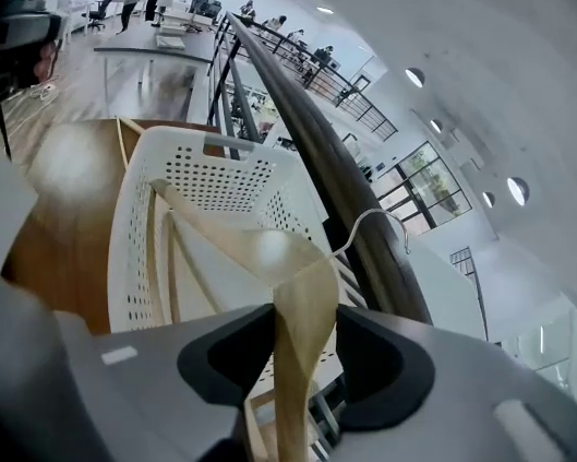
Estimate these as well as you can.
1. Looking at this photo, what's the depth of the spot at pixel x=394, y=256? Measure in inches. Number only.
8.0
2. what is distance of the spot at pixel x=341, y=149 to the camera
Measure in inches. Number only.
10.3
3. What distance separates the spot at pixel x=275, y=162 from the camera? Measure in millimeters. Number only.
307
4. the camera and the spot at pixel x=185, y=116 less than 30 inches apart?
no
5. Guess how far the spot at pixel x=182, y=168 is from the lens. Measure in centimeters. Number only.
25.3
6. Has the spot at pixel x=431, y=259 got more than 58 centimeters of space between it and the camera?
yes
